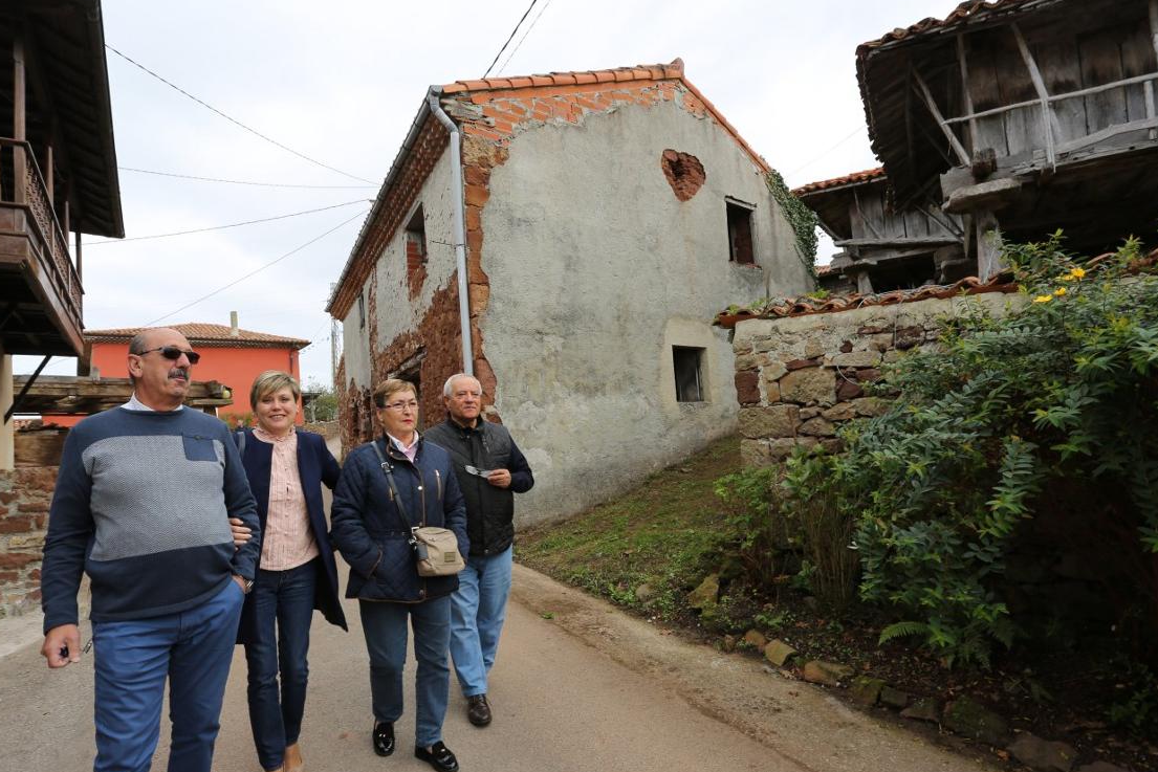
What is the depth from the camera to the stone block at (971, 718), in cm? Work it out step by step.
Opposite edges: (945, 707), (1007, 736)
Real size across the view ≈ 31.6 cm
Size in pixels = sqrt((1007 - 945)^2 + (736 - 707)^2) = 68 px
Focal length ≈ 660 px
Depth = focal length * real size / size in pixels = 660 * 31.6 / 68 = 306.7 cm
